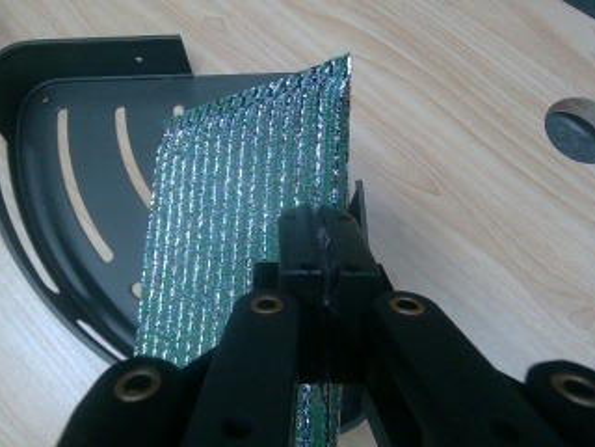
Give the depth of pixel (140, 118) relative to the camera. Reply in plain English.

Pixel (140, 118) lies at roughly 26.7 centimeters from the camera.

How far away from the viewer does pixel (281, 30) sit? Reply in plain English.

Pixel (281, 30) is at a depth of 29.4 centimeters.

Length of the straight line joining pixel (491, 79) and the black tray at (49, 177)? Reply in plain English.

The distance from pixel (491, 79) to the black tray at (49, 177) is 30.6 centimeters.

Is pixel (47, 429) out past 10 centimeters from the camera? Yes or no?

Yes

